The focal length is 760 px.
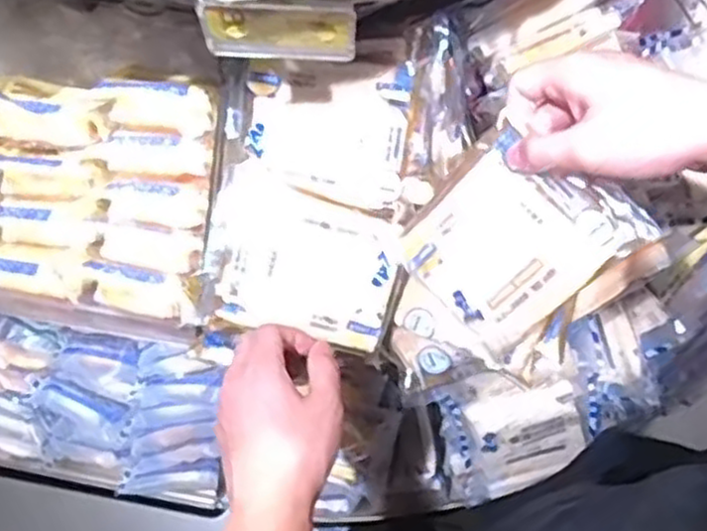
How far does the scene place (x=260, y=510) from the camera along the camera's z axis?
1.411ft

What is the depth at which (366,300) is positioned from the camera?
535mm

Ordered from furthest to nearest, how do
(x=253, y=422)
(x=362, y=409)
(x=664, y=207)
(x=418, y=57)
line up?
(x=362, y=409) → (x=664, y=207) → (x=418, y=57) → (x=253, y=422)

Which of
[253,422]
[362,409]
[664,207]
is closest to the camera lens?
[253,422]

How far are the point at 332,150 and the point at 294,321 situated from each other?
12.2cm

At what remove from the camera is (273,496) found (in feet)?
1.429

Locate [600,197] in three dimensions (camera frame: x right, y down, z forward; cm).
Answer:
(14.5, -4.0, 45.2)

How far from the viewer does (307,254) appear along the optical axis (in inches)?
20.90

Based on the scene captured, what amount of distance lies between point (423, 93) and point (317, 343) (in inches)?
7.25

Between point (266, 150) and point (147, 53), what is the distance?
162mm

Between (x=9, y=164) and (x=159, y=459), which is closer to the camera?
(x=9, y=164)

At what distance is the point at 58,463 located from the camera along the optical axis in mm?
826

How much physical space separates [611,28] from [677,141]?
20.2 centimetres

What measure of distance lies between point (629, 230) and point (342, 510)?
17.70 inches

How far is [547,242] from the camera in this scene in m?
0.468

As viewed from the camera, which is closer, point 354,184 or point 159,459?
point 354,184

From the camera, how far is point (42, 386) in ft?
2.625

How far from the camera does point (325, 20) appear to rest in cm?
38.8

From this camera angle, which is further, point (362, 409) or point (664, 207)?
point (362, 409)

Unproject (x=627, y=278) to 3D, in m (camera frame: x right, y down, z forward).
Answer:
(0.210, 0.010, 0.590)

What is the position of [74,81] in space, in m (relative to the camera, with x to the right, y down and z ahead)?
(-0.239, -0.157, 0.648)

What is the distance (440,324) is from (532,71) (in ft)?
0.607

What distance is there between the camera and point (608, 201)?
0.452 meters
